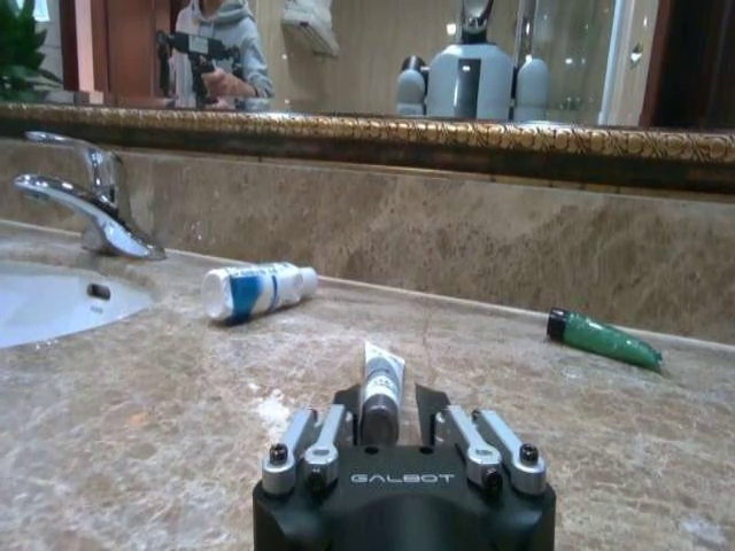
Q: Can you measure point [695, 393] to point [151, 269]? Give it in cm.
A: 62.7 centimetres
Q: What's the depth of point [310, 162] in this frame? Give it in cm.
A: 55.8 centimetres
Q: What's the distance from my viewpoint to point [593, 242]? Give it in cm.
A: 46.0 centimetres
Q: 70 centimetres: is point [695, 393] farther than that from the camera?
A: no
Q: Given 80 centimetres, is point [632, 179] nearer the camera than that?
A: yes
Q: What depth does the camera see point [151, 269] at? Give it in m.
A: 0.530 metres
